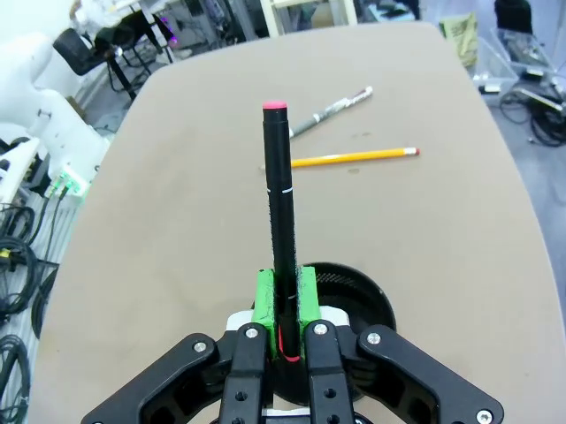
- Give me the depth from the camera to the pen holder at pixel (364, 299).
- Estimated at 7.2 in.
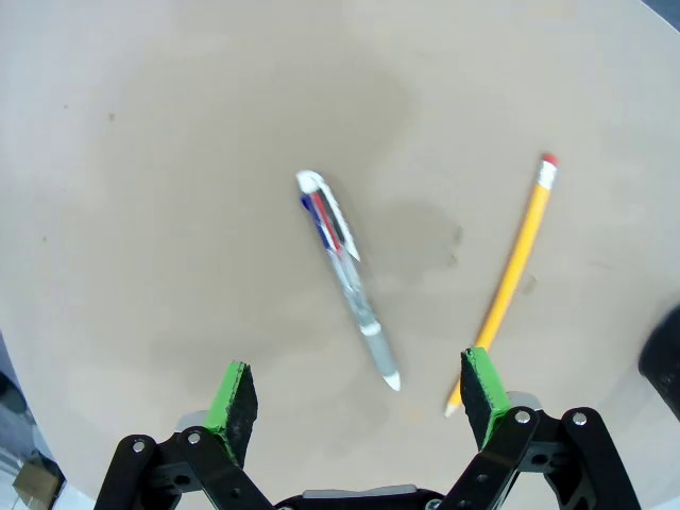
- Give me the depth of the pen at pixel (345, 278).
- Estimated at 7.8 in.
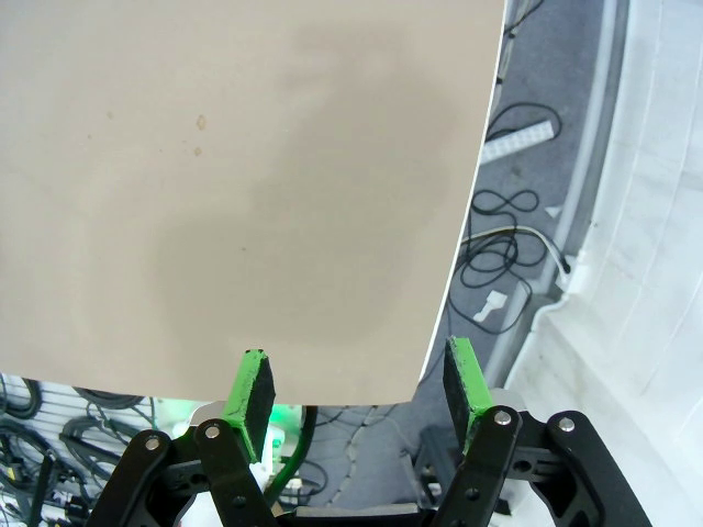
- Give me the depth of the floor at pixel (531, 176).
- Estimated at 52.9 in.
